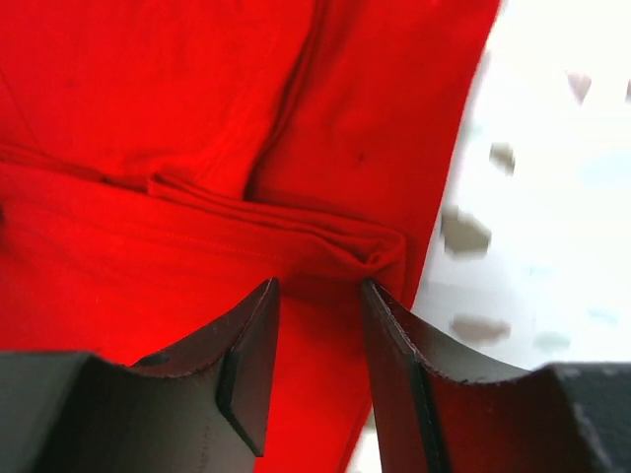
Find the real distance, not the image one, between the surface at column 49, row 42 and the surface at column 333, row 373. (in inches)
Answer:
Approximately 6.9 inches
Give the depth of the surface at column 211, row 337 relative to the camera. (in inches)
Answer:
Approximately 3.5 inches
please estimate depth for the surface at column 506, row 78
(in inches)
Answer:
Approximately 4.5 inches
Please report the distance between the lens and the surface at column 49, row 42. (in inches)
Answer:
Approximately 5.9 inches
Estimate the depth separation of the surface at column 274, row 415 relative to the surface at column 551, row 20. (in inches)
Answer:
Approximately 2.8 inches
